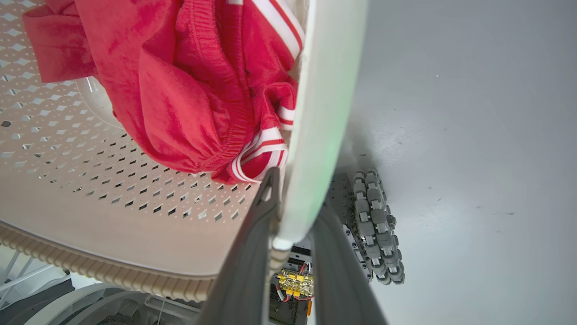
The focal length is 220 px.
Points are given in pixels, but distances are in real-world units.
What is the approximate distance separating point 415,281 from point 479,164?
0.40 m

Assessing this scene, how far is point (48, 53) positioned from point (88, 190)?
13.3 centimetres

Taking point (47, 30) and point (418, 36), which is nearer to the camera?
point (47, 30)

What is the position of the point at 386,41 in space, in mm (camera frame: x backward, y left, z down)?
(-344, -156, -185)

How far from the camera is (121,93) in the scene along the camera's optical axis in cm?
17.9

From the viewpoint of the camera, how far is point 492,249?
1.615ft

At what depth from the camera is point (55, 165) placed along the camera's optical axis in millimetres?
192

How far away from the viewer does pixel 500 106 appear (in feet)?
1.14

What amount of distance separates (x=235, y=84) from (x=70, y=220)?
0.15 meters

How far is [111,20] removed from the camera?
0.539ft

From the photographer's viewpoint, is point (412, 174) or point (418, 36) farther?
point (412, 174)

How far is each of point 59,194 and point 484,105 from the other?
551 mm

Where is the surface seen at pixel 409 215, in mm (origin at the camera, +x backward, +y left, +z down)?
(-501, -278, 125)

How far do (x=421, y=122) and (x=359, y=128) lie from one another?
0.350 ft

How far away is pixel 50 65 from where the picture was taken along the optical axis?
0.20 metres

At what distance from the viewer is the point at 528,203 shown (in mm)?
416

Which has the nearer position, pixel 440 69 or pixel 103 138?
pixel 103 138

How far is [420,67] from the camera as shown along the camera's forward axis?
1.148 feet

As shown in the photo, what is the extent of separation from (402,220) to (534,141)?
277 mm

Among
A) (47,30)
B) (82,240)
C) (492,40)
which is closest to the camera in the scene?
(82,240)

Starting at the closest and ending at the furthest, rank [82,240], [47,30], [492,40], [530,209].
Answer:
[82,240] < [47,30] < [492,40] < [530,209]

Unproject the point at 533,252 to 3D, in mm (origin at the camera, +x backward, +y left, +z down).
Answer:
(-470, -556, 208)

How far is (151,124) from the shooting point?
0.16m
